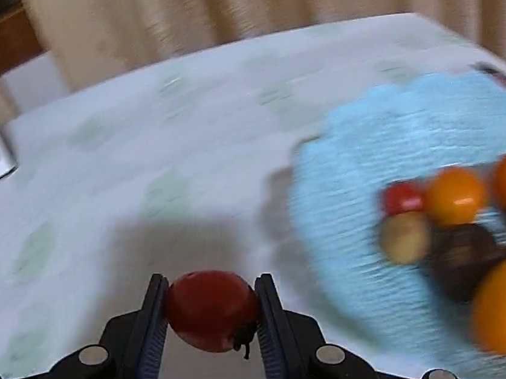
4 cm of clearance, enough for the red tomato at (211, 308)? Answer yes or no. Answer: Yes
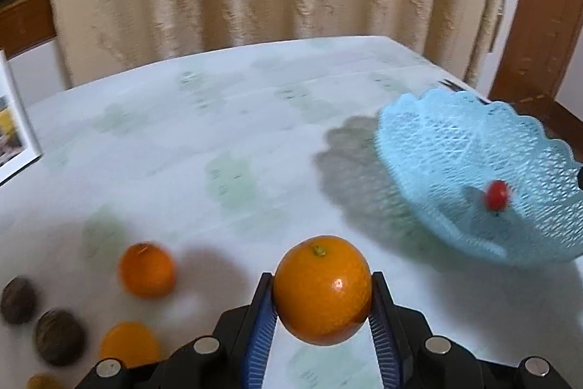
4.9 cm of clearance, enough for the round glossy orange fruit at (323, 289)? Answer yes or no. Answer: Yes
